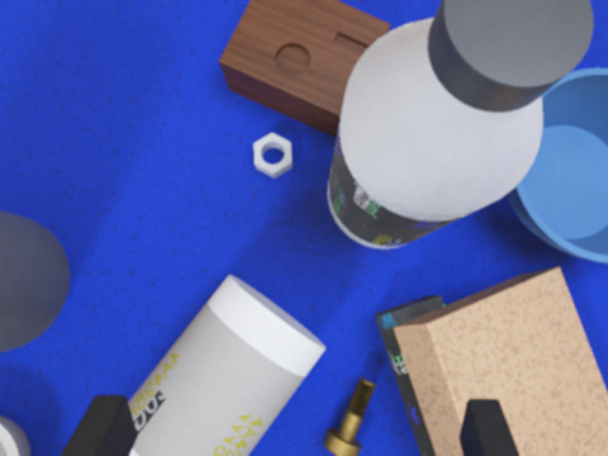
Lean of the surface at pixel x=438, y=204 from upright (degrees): 28
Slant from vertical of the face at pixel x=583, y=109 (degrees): 22
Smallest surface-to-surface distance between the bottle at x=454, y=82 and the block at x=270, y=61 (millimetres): 6
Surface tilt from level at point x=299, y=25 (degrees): 0
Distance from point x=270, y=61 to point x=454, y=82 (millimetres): 150
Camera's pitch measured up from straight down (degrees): 8
